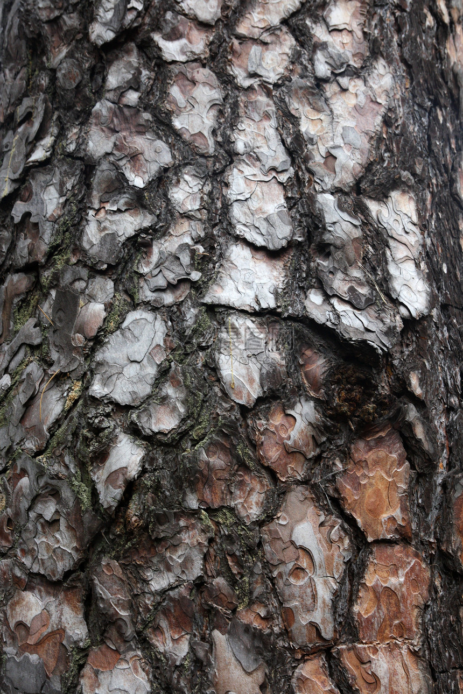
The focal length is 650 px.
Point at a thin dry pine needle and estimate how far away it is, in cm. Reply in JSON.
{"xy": [231, 352], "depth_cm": 55.9}
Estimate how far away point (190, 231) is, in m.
0.586
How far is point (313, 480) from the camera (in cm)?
55.2
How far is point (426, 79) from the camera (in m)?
0.665
